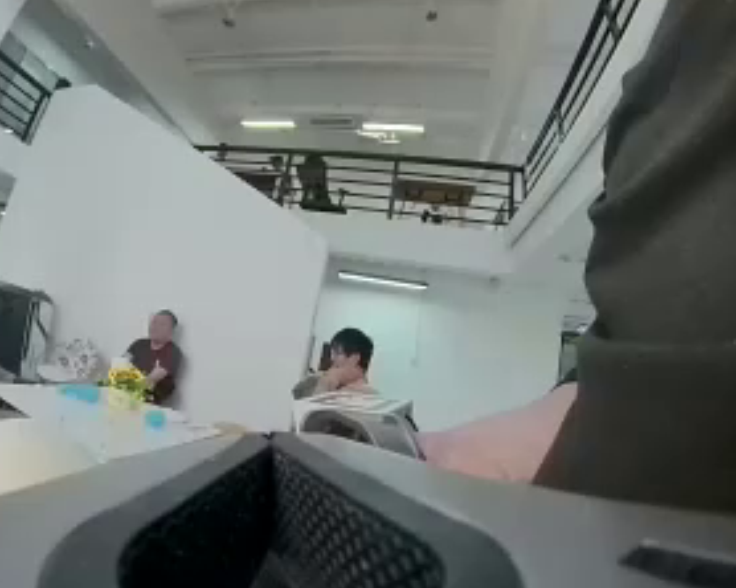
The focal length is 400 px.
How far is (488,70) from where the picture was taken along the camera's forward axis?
5.359 m

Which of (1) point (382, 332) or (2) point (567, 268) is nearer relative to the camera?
(2) point (567, 268)

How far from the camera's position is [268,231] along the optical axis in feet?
9.854

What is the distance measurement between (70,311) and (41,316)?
0.886ft

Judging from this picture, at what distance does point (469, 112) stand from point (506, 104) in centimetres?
130.8

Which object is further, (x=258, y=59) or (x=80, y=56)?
(x=258, y=59)

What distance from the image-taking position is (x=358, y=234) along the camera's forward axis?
175.86 inches

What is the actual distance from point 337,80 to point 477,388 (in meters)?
4.921

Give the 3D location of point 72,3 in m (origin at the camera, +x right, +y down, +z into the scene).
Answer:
(-3.580, -3.672, 3.336)

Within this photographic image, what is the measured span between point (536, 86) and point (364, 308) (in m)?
3.572

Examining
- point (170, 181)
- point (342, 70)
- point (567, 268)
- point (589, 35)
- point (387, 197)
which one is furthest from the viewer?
point (342, 70)

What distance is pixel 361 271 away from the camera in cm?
487.5

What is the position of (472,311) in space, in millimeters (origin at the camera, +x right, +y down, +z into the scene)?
(1252, 215, 4943)

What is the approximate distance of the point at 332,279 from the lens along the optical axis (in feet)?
16.432

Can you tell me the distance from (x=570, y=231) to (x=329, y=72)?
454.2 centimetres

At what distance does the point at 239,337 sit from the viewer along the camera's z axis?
287.4 centimetres

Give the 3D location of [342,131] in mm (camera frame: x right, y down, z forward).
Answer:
(-370, -2909, 6845)

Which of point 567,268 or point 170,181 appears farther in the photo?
point 567,268

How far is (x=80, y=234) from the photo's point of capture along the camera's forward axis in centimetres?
303.7

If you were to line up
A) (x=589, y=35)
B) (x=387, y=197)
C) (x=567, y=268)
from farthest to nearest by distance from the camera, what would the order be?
(x=387, y=197) > (x=567, y=268) > (x=589, y=35)

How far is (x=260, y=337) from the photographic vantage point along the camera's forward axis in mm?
2874

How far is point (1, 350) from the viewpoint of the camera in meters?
2.403

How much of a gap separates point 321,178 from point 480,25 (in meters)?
3.015
